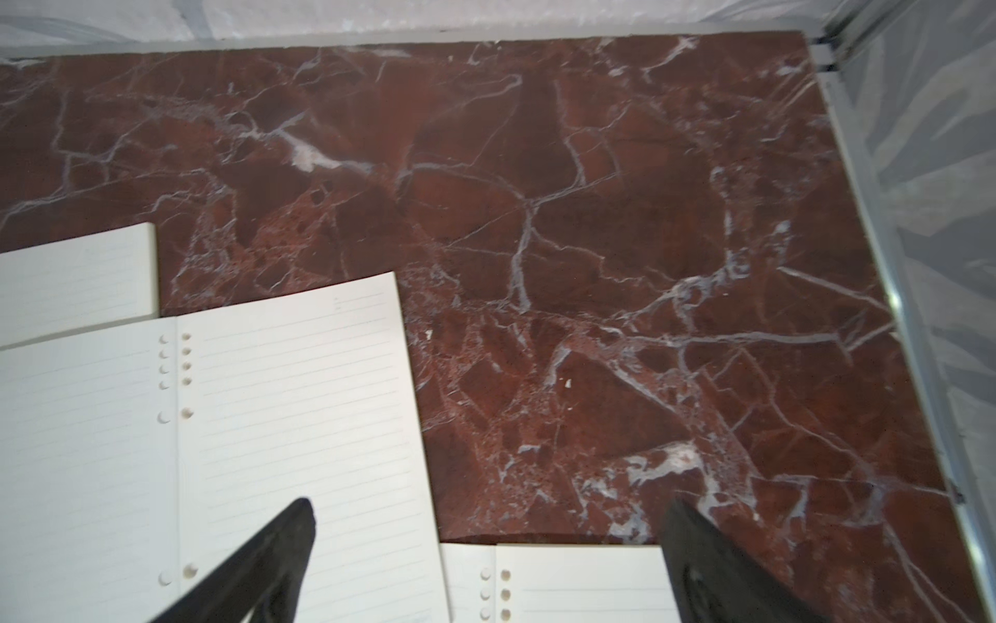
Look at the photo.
Operator: Which way is the notebook @ column 74, row 284, left or right of the gripper jaws?
Robot: left
Operator: The notebook @ column 74, row 284: still ahead of the fingertips after they advance 70 millimeters in the direction they face? Yes or no?
Robot: yes
